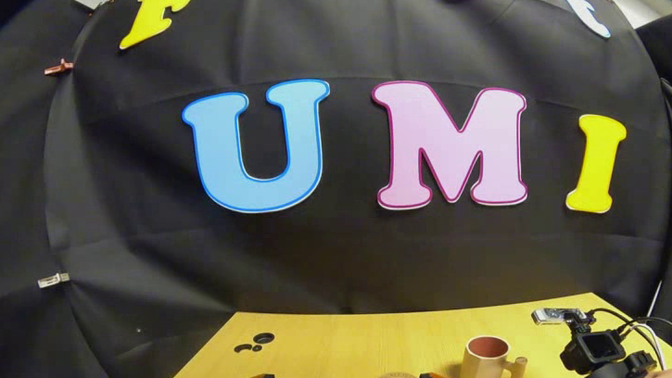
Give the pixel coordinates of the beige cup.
(487, 362)

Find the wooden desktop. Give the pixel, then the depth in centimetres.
(314, 350), 56.3cm

